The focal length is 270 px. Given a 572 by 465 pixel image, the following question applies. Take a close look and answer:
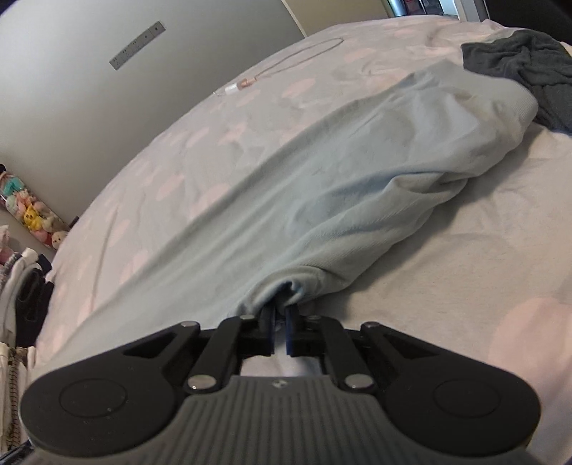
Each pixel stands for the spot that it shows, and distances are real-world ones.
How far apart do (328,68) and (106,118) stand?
5.512 feet

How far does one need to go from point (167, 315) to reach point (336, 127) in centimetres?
25.1

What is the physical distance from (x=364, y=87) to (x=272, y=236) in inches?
10.18

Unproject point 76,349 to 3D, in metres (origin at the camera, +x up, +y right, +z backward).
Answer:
(-0.172, -0.327, -0.303)

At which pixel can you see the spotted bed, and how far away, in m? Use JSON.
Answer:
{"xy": [447, 268], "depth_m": 0.134}

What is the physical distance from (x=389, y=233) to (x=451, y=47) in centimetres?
41.2

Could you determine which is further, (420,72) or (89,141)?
(89,141)

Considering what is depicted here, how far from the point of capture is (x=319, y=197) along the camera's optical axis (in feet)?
0.572

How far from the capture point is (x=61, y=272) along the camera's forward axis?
621mm

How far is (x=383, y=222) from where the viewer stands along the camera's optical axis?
0.134m

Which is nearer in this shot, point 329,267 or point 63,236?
point 329,267

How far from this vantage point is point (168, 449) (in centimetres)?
3.4

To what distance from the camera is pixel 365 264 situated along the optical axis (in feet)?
0.463

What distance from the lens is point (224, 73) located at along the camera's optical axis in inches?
57.68

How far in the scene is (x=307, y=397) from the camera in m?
0.052

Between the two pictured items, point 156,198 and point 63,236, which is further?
point 63,236

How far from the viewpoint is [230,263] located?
233 millimetres

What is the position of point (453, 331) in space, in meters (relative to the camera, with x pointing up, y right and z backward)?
(-0.047, 0.089, -0.113)
